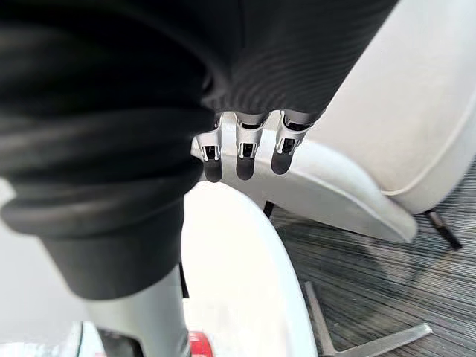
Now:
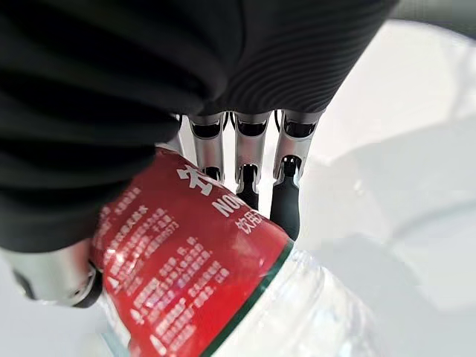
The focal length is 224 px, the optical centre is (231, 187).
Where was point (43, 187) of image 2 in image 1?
on the gripper
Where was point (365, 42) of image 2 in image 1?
on the gripper
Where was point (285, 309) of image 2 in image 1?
out of view
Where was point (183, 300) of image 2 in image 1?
out of view
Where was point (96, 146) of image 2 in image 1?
on the gripper
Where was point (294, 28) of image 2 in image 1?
on the gripper
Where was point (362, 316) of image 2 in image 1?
out of view
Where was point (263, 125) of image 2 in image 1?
on the gripper
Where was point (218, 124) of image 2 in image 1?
on the gripper
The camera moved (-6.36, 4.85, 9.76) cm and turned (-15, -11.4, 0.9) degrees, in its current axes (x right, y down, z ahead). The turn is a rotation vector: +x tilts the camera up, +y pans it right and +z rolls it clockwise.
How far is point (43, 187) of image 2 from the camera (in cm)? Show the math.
Same point in image 1: it moves with the camera, so can't triangulate
Depth: about 4.8 cm
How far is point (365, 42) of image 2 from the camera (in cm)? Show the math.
Same point in image 1: it moves with the camera, so can't triangulate
Depth: about 5.8 cm
